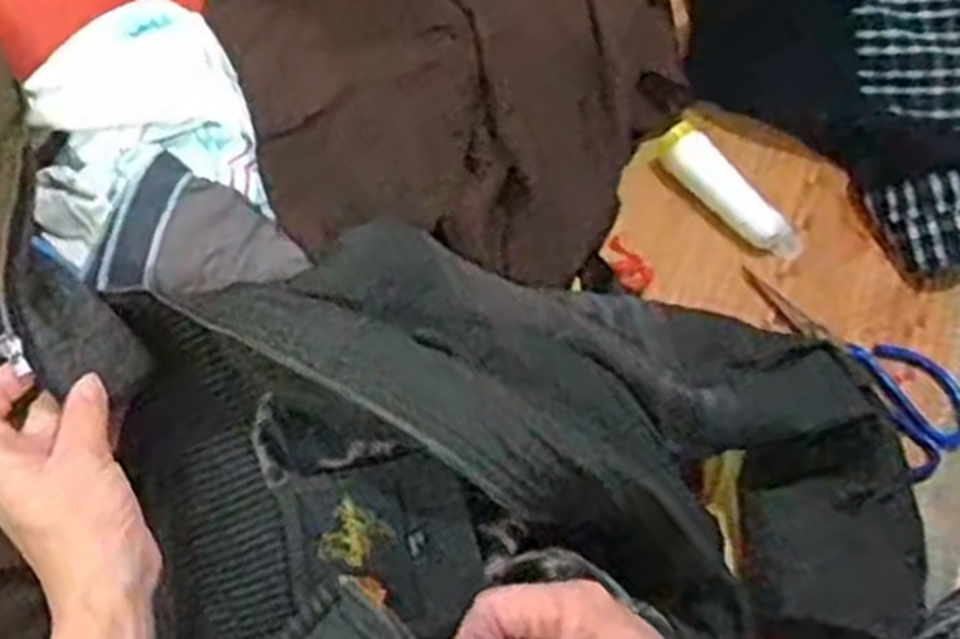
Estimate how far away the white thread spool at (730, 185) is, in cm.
84.7
